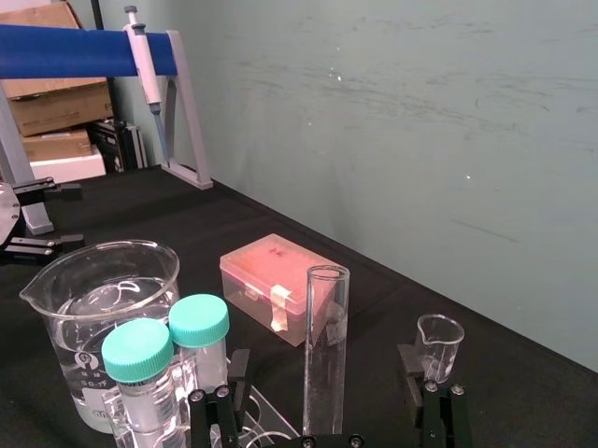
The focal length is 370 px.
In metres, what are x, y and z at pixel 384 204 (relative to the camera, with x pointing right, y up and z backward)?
(0.183, 0.056, -0.822)

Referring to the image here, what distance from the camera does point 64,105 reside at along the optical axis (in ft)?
5.260

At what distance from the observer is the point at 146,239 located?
542 mm

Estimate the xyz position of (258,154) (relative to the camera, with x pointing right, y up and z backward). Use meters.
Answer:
(-0.133, 0.227, -1.106)

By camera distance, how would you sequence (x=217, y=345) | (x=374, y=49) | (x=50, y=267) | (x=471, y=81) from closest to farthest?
(x=217, y=345)
(x=50, y=267)
(x=471, y=81)
(x=374, y=49)

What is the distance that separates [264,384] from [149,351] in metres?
0.163

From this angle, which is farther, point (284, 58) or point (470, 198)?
point (284, 58)

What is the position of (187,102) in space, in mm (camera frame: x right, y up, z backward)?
(-212, 235, -673)

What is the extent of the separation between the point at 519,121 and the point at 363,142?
31.5cm

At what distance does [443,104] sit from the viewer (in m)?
0.657

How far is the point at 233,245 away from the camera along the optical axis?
0.534 meters

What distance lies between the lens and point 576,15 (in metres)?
0.492

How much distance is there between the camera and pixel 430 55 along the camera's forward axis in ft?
2.118

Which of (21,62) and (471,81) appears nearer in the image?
(21,62)

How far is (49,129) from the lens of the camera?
1613 millimetres

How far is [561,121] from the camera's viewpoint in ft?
1.765

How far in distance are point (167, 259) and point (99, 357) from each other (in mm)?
80

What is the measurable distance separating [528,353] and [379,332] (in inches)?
5.78

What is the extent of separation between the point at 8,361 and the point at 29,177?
0.291 metres

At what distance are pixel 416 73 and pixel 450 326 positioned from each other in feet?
1.692

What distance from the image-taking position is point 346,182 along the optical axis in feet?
2.913

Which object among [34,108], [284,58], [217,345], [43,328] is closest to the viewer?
[217,345]

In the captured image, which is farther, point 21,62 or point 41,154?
point 41,154
